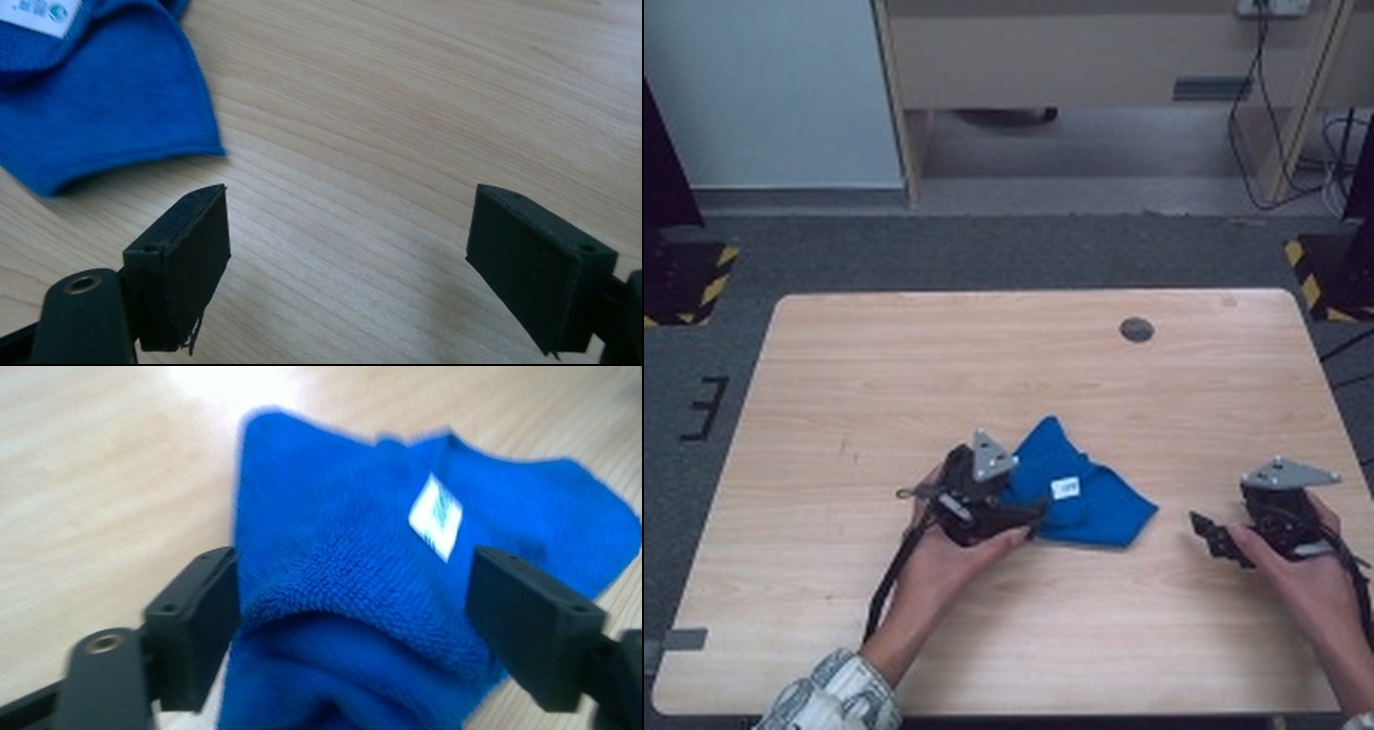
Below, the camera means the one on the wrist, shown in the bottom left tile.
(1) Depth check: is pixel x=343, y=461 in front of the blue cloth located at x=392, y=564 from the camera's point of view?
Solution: Nope.
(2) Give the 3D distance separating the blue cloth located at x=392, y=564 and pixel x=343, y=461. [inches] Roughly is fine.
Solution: About 3 inches apart.
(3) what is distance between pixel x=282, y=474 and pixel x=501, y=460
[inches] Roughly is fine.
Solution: Roughly 5 inches in a straight line.
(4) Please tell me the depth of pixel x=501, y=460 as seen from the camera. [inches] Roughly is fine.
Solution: Around 7 inches.
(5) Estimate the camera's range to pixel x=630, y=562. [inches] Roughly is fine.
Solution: Around 6 inches.
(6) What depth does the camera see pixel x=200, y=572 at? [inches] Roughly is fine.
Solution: I'd estimate 3 inches.
